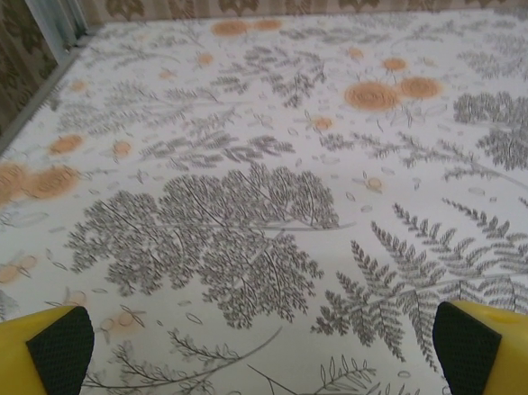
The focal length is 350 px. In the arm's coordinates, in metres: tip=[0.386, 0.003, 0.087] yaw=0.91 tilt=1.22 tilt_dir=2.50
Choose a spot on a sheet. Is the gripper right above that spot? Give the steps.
Sheet: at (262, 195)
Where the gripper would land: (270, 392)
Gap right in the image: about -0.001 m
Gap up in the image: about 0.108 m
Image right, in the arm's axes = (cos(yaw), sin(yaw)) = (cos(0.91), sin(0.91)) = (0.614, 0.790)
Image up, in the arm's axes = (-sin(yaw), cos(yaw)) = (-0.790, 0.614)
Move = gap right * image right + gap up * image up = -0.001 * (0.614, 0.790) + 0.108 * (-0.790, 0.614) = (-0.086, 0.066) m
Target = tip + move = (0.386, 0.003) + (-0.086, 0.066) = (0.300, 0.069) m
Distance to move = sqrt((-0.086)^2 + 0.066^2) = 0.108 m
Lined up (within 0.02 m)? 0.108 >= 0.02, so no
